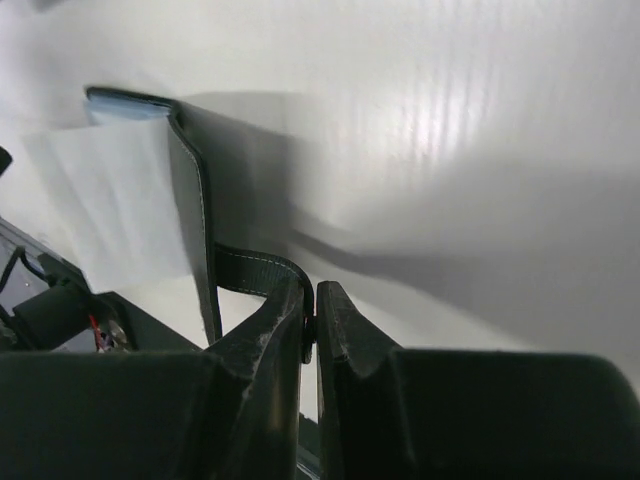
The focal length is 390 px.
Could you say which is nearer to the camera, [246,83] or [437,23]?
[437,23]

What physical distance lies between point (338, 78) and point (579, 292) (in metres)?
0.10

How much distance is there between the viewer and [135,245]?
200mm

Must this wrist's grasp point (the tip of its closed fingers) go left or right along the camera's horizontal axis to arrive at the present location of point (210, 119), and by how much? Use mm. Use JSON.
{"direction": "left", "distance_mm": 47}

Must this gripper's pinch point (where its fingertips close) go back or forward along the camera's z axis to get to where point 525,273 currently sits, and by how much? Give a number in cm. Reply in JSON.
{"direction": "back", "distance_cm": 2.6}

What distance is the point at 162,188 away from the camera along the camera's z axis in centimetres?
19.2

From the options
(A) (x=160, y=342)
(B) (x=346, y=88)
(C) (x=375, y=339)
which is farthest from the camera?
(A) (x=160, y=342)

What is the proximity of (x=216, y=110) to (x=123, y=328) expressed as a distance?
0.32 meters

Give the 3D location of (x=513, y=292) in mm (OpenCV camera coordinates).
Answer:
(65, 18, 129)

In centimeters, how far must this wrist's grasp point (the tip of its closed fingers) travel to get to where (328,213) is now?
3.2

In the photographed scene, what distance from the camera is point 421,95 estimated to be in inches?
4.63

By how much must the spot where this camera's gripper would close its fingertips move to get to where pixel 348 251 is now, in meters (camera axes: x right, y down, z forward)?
(0.016, -0.013, 0.017)

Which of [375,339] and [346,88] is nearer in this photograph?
[375,339]

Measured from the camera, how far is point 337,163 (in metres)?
0.15

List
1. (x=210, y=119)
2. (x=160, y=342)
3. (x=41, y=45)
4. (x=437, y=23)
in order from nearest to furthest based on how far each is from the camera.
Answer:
(x=437, y=23) < (x=210, y=119) < (x=41, y=45) < (x=160, y=342)

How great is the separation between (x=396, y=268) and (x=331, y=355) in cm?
8.4

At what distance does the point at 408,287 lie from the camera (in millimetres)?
155

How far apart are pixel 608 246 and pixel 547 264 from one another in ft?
0.05

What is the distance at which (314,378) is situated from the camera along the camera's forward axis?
230 millimetres

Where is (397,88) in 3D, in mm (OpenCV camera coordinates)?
(25, -46, 121)

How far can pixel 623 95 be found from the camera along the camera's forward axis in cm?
9.0

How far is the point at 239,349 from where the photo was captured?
7.8 cm

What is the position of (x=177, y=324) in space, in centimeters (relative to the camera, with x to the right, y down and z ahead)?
(-11.6, 7.2, 32.4)

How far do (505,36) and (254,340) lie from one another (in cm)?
9.6

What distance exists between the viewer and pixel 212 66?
0.17 meters

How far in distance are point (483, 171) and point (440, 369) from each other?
0.10 meters
